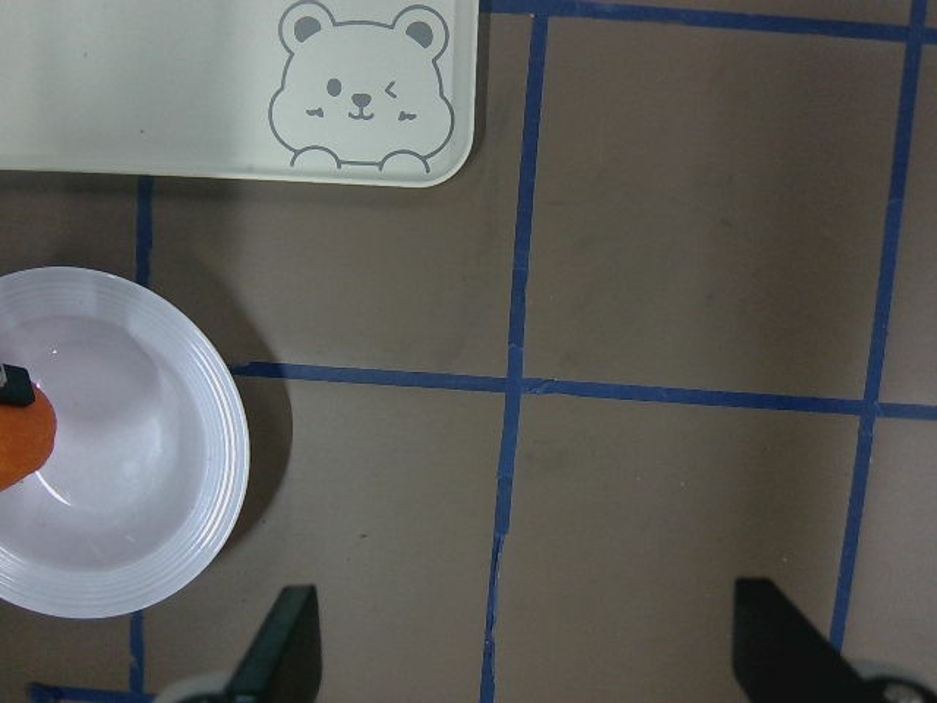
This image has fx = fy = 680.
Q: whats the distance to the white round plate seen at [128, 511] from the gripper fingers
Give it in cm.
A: 37.9 cm
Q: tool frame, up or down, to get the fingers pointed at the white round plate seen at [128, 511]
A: Down
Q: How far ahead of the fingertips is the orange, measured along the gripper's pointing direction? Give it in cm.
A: 20.7 cm
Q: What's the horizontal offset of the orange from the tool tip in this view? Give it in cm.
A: Left: 25.4 cm
